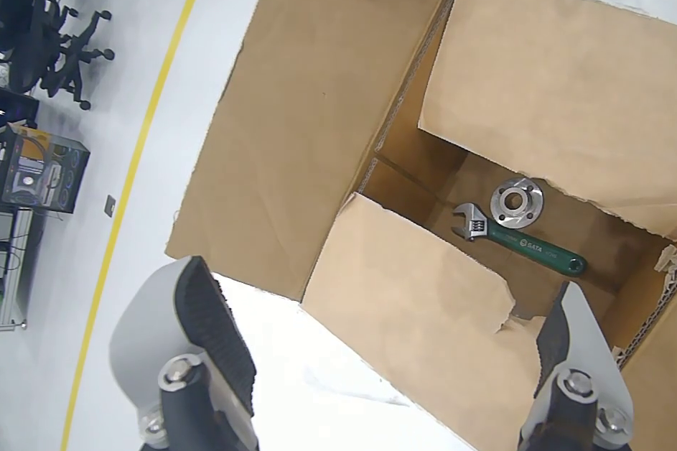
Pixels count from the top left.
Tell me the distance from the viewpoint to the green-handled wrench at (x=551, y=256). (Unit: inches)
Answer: Approx. 14in
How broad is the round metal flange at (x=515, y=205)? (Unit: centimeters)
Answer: Approx. 6cm
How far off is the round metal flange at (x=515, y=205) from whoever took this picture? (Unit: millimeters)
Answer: Approx. 383mm
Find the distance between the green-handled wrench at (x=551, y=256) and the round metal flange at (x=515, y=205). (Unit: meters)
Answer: Approx. 0.07m
